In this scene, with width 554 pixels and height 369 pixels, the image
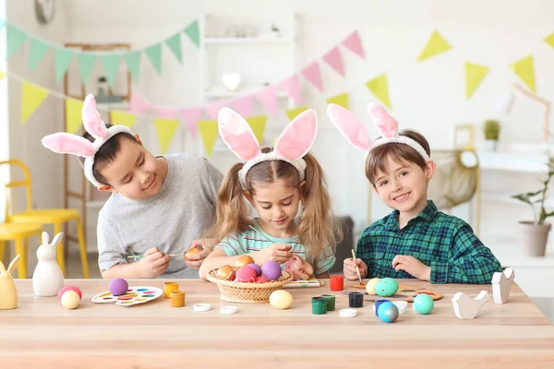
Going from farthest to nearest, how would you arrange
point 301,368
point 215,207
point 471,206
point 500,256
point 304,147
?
point 471,206 > point 500,256 > point 215,207 > point 304,147 > point 301,368

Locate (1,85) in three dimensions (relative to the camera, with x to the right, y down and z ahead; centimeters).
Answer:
(-180, -65, 464)

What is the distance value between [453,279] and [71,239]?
14.5 feet

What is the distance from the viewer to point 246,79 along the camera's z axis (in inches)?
217

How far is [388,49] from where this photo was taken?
543 cm

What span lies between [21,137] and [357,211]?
2527 mm

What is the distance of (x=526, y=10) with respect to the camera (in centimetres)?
535

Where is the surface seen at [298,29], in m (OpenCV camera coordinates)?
(0.17, -1.19, 5.45)

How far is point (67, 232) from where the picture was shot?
571cm

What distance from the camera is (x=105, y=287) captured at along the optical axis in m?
1.70

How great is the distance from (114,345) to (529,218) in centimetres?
468

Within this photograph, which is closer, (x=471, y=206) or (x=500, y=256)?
(x=500, y=256)

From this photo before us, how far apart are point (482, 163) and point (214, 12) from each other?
2.33 meters

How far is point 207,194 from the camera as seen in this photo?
2.20 m

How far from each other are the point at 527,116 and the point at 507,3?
867 mm

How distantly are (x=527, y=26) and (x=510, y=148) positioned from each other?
1006 millimetres

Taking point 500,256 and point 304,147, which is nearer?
point 304,147

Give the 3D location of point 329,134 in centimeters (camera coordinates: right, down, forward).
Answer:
(40, -39, 548)

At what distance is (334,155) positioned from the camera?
216 inches

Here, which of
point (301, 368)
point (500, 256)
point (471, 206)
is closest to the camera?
point (301, 368)

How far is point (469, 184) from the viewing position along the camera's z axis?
15.0ft

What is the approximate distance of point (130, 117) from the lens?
4.06 m

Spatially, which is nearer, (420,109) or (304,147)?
(304,147)
